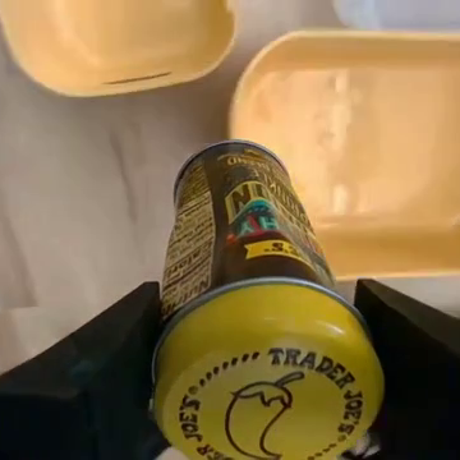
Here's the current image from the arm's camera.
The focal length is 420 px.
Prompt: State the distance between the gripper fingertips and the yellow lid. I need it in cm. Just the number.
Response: 3.3

